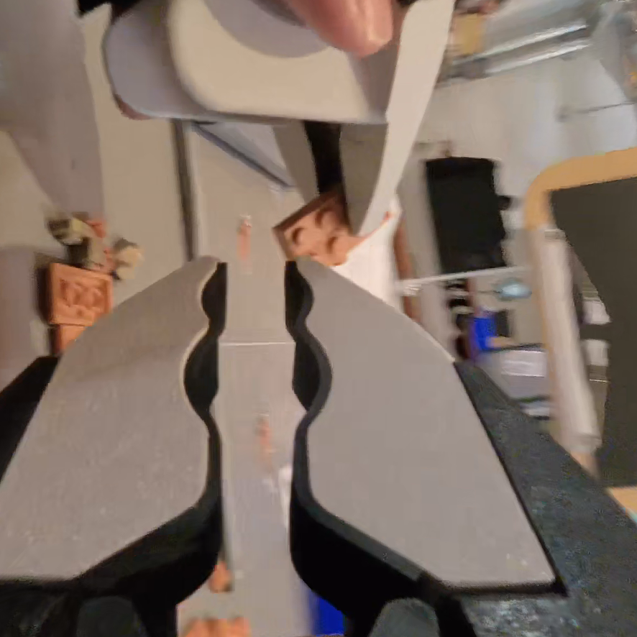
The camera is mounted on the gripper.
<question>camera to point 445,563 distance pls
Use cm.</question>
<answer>6.8</answer>
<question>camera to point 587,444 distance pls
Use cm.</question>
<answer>56.5</answer>
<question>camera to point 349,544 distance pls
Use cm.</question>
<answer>6.9</answer>
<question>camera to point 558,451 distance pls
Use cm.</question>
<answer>8.4</answer>
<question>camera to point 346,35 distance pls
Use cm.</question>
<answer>10.2</answer>
